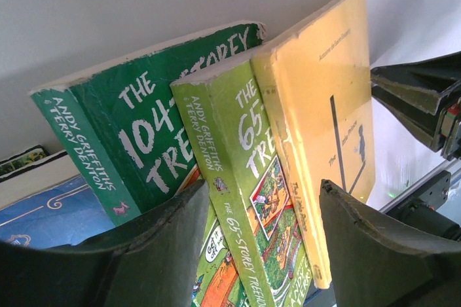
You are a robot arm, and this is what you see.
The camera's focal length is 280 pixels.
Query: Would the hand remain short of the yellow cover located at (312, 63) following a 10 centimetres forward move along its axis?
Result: No.
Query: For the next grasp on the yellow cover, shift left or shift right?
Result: Right.
